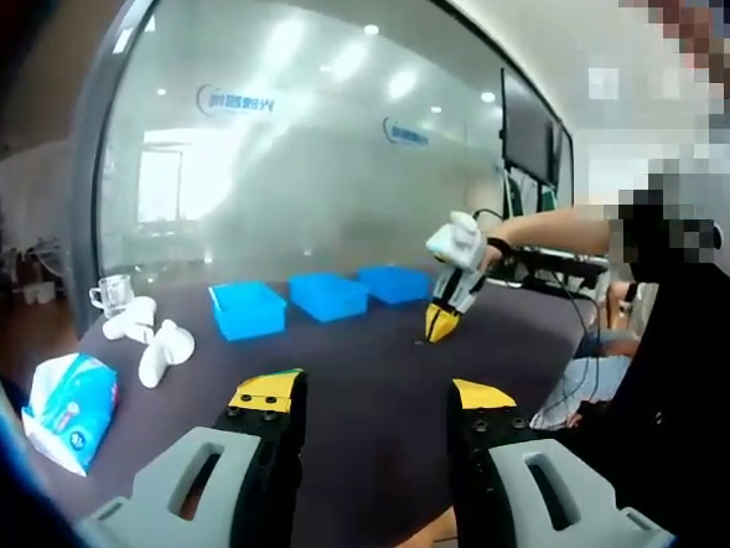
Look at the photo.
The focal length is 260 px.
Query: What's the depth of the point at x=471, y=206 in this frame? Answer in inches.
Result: 48.2 inches
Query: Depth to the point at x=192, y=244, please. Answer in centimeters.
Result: 59.3 centimeters
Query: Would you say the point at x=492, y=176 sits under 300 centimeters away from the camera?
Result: Yes
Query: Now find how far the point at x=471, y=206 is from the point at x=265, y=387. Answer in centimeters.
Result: 132.6 centimeters
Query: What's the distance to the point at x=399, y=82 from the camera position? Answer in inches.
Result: 32.6 inches
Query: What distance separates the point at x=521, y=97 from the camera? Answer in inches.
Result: 27.4 inches
